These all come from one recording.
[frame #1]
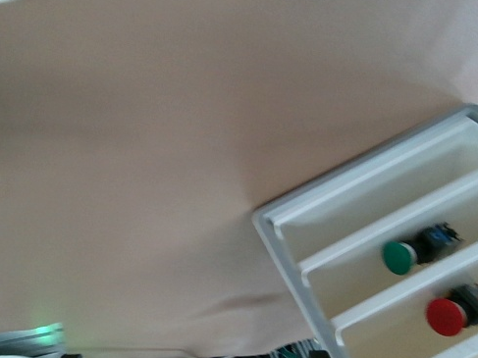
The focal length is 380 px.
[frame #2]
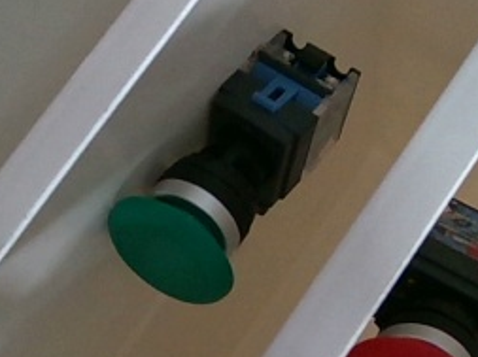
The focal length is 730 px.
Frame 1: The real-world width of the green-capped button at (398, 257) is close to 4 cm.
